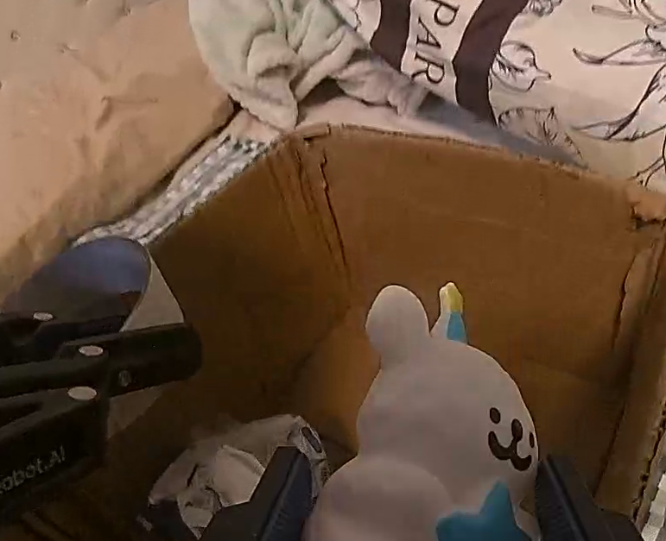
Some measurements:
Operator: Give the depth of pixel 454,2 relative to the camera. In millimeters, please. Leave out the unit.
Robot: 416
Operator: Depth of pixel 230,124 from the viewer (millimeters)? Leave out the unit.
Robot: 655
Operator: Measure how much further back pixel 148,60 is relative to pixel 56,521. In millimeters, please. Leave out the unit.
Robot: 404
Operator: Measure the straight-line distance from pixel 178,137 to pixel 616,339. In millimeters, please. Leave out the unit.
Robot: 507
